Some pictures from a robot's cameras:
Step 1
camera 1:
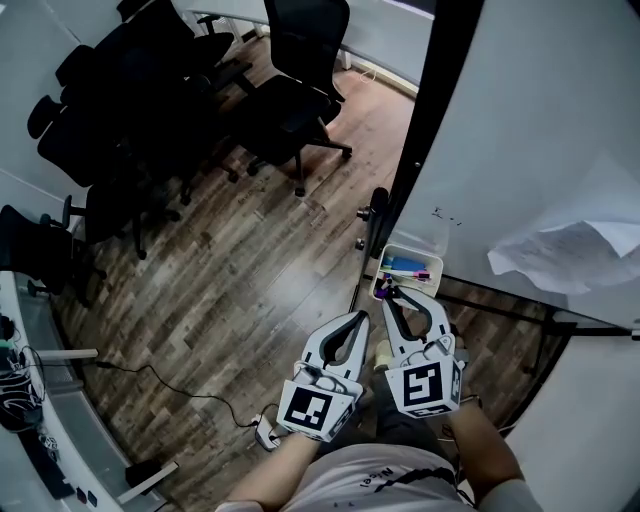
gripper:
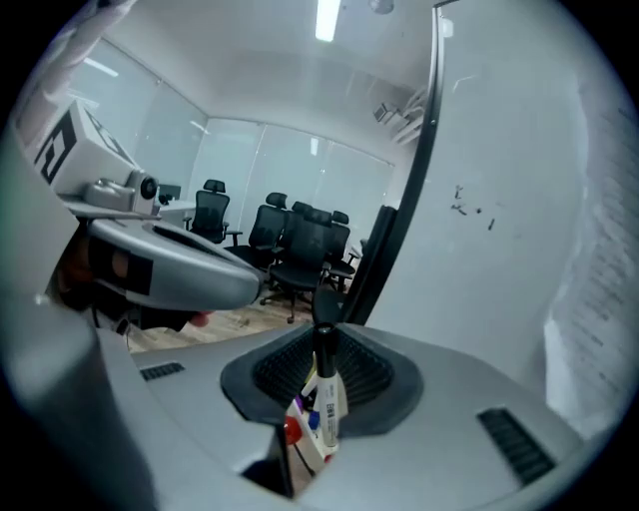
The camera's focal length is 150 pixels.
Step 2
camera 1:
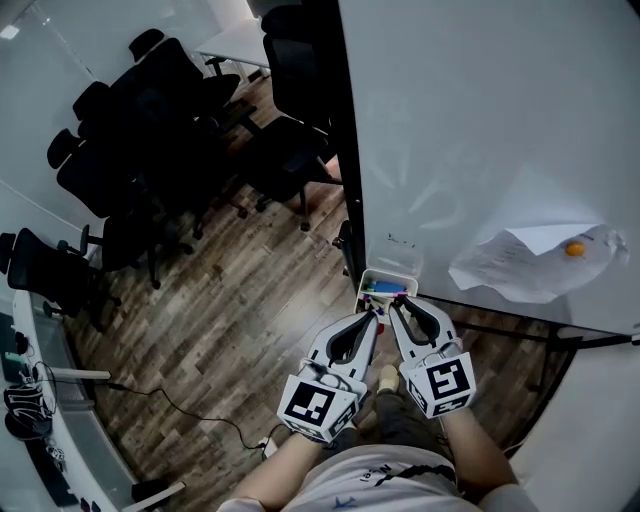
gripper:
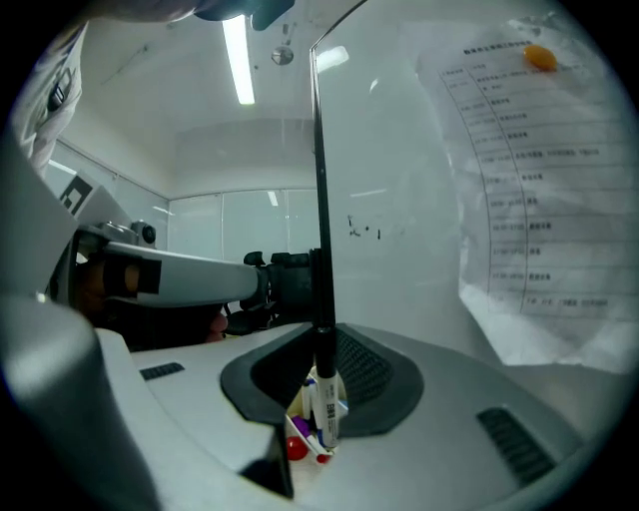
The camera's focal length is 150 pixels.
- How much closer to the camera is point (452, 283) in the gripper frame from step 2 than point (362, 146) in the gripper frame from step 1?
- 2.11 meters.
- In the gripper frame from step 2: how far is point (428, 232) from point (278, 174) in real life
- 2.92 meters.
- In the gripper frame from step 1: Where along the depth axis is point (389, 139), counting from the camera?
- 2.17 meters.
